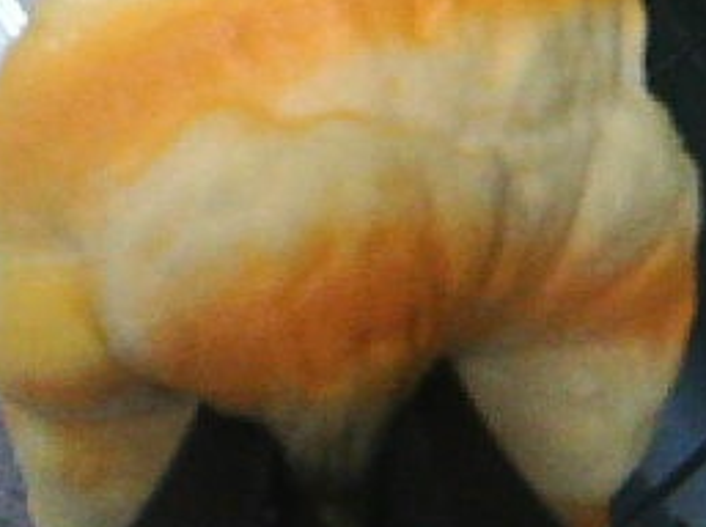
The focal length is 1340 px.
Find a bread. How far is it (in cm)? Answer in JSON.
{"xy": [322, 135], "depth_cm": 10.4}
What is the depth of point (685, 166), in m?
0.126
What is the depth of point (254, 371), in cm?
9.9
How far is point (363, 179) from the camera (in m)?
0.103
